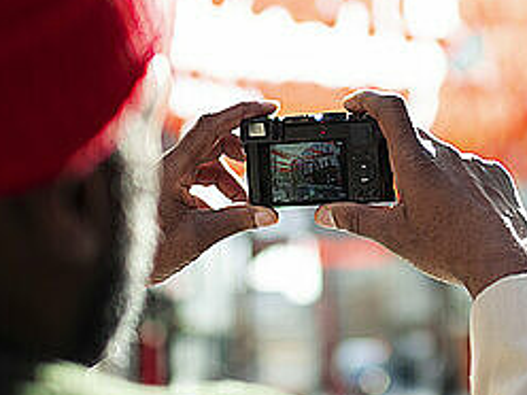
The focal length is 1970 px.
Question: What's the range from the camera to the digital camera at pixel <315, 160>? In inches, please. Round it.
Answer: 60 in

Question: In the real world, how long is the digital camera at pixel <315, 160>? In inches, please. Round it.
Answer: 4 in

